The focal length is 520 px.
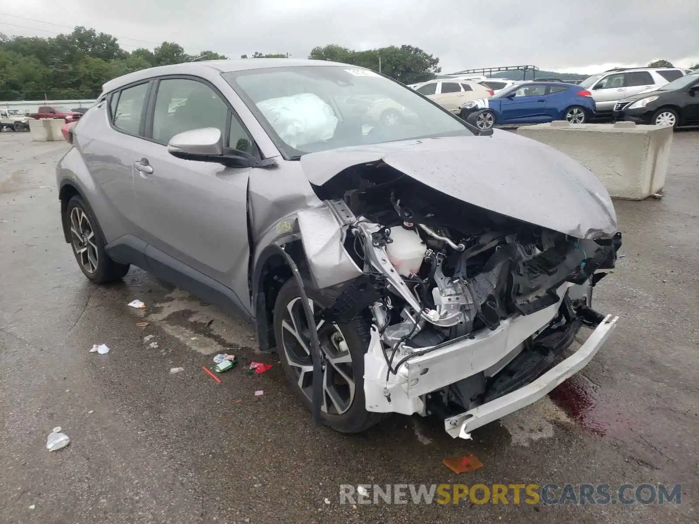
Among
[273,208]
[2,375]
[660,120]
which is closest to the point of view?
[273,208]

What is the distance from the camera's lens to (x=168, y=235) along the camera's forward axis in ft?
11.7

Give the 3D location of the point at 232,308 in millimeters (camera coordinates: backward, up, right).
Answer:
(-3258, -295, -736)

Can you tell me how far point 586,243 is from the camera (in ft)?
8.34

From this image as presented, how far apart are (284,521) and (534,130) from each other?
754 centimetres

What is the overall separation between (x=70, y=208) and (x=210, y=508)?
3.70m

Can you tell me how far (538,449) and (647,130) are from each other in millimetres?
5884

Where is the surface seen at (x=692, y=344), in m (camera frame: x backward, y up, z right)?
(-3.49, -0.56, 2.31)

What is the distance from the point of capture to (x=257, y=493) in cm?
237

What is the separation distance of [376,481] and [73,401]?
1.94 metres

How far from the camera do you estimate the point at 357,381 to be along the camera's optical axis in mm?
2396

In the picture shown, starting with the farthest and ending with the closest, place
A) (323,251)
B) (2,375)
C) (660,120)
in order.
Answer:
(660,120)
(2,375)
(323,251)

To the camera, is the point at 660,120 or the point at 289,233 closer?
the point at 289,233

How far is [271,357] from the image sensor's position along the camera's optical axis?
3551 millimetres

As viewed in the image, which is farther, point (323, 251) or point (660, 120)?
point (660, 120)

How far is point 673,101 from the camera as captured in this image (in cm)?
1314

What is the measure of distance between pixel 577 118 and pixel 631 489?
14.8 metres

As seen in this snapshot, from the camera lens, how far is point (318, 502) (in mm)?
2311

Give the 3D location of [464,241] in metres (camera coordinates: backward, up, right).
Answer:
(-2.49, 0.10, 0.55)

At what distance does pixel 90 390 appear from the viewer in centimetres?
325

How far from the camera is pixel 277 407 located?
3.00 m

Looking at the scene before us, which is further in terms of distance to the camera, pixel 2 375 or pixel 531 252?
pixel 2 375

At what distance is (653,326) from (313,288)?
8.93 feet
